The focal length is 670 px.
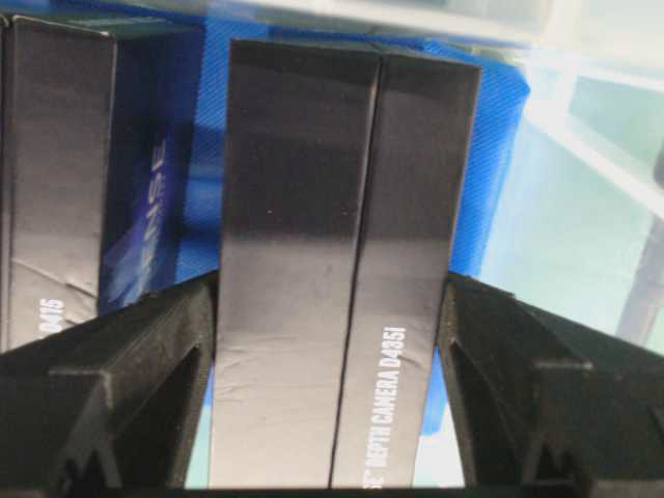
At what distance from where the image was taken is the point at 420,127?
0.419ft

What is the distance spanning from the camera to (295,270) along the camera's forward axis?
0.450 feet

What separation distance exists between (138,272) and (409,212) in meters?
0.09

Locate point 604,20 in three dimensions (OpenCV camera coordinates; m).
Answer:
(0.036, -0.031, 0.088)

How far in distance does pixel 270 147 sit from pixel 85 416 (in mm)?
62

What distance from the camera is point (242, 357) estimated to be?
14.4cm

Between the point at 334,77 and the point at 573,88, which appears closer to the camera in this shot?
the point at 334,77

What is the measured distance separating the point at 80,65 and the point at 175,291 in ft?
0.17

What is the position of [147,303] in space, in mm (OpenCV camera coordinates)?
(-34, 8, 126)

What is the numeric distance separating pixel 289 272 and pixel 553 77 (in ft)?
0.36

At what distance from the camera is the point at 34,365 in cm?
9.5

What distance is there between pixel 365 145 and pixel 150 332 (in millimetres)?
52

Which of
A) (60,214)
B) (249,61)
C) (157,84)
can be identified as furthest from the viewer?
(157,84)

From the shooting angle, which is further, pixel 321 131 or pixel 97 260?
pixel 97 260

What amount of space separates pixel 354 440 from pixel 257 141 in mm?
71

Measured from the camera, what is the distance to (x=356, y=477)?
157 millimetres

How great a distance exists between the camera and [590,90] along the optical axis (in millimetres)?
169

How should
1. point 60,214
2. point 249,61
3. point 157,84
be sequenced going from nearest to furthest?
1. point 249,61
2. point 60,214
3. point 157,84

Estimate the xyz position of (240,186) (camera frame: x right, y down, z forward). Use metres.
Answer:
(-0.017, -0.014, 0.130)

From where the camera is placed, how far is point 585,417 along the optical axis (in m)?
0.08

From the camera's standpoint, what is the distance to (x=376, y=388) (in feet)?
0.49

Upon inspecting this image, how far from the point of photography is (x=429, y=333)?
0.473 feet

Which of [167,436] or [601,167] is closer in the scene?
[167,436]
